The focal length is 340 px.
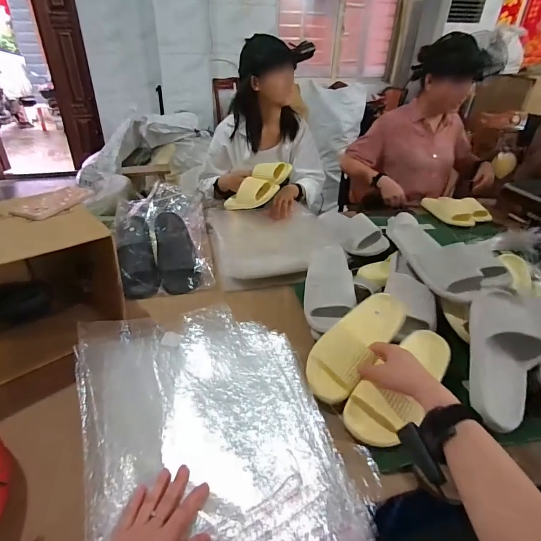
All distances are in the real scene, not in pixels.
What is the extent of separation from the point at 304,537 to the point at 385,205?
1.370m

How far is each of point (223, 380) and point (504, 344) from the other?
20.24 inches

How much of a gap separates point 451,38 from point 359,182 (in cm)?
69.7

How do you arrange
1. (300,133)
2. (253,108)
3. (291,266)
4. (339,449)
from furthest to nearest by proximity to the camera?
(300,133)
(253,108)
(291,266)
(339,449)

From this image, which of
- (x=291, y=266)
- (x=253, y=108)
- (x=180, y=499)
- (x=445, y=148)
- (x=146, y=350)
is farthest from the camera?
(x=445, y=148)

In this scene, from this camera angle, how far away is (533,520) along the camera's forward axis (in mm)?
368

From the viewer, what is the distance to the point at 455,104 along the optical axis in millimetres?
1426

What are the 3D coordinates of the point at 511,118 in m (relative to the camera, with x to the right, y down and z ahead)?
(1.600, -1.015, 2.271)

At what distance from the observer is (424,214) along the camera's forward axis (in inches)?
61.61

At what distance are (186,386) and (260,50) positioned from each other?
3.742 feet

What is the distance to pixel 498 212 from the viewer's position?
166.8cm

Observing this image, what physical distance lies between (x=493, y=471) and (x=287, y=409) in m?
0.280

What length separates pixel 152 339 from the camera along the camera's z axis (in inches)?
26.23

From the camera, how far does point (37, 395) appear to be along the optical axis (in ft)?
1.960

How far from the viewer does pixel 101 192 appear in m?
1.297

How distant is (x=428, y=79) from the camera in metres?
1.406

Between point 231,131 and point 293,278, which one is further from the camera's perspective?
point 231,131

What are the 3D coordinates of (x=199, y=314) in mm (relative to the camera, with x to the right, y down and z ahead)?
(-154, 95, 729)

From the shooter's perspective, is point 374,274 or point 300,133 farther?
point 300,133

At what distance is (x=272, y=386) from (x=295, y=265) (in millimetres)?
364

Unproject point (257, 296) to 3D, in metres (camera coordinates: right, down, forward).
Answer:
(-0.035, 0.067, 0.892)

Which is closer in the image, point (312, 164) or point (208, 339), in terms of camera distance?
point (208, 339)

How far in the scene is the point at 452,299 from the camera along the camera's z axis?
0.743 metres
